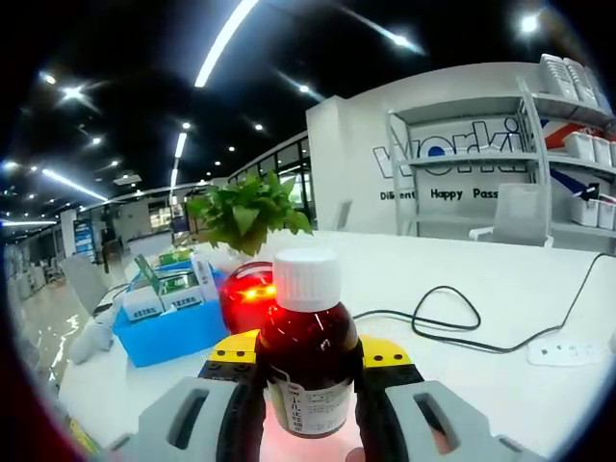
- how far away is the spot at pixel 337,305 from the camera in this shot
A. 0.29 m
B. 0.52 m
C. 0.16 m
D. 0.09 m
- D
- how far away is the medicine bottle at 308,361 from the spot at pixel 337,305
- 0.03 m
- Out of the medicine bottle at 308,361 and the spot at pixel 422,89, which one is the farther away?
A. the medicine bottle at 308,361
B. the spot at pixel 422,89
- B
